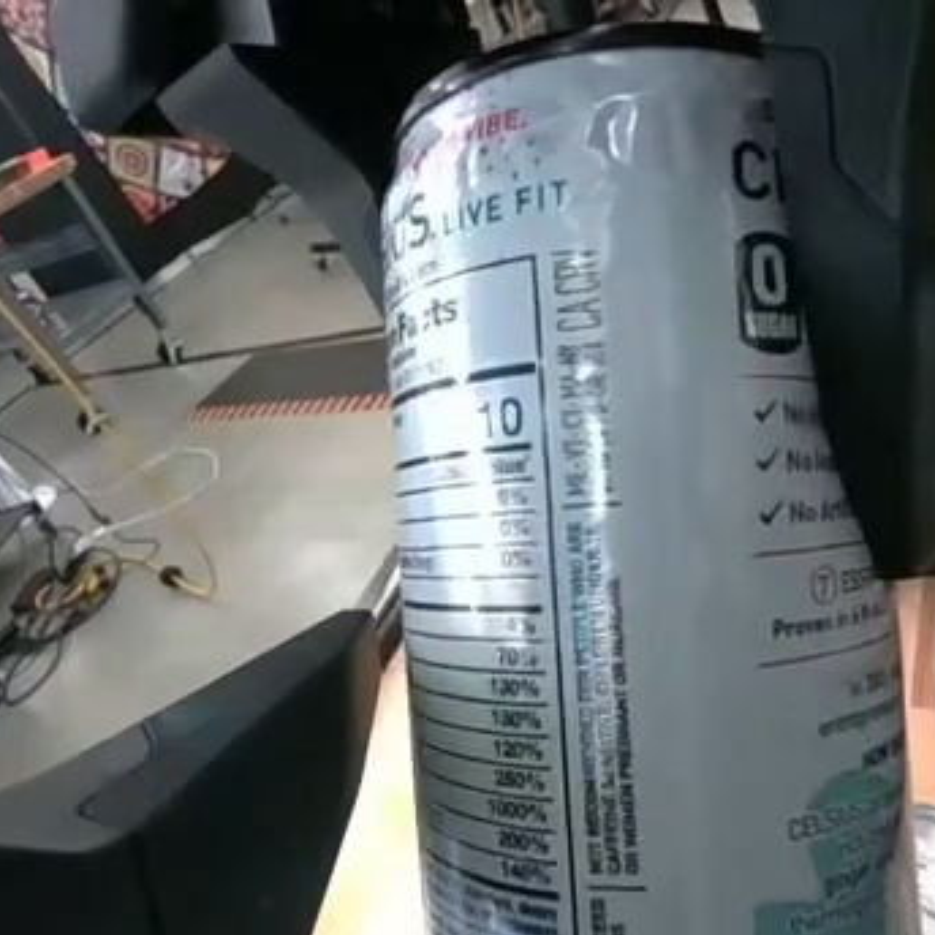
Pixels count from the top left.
Prompt: What's the depth to the can at <656, 650> (cm)?
Response: 8.2 centimetres.

